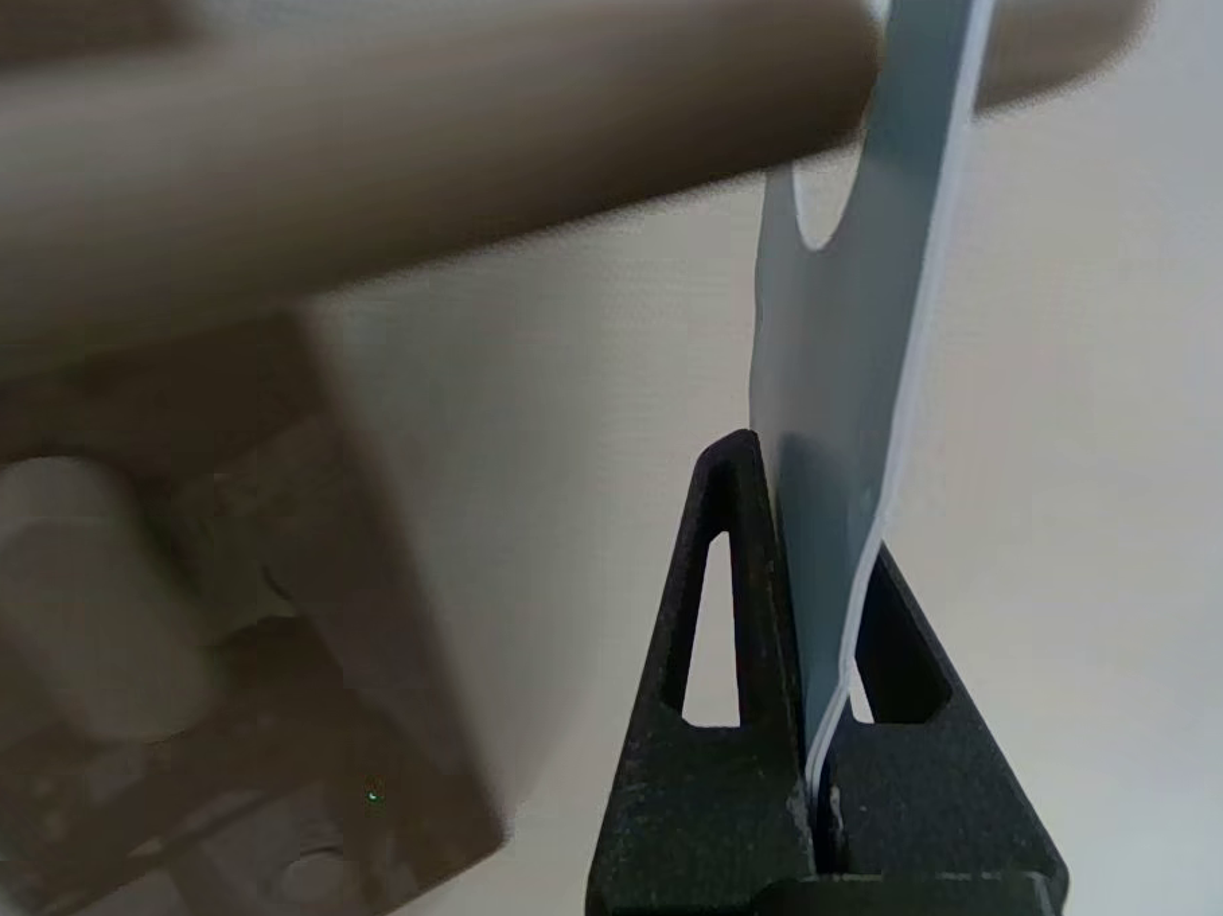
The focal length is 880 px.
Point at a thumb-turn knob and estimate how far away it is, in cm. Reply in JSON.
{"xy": [74, 592], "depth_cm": 11.6}
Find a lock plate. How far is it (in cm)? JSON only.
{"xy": [269, 565], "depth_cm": 13.1}
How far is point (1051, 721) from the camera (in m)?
0.371
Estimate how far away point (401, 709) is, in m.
0.159
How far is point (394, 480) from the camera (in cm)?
16.5
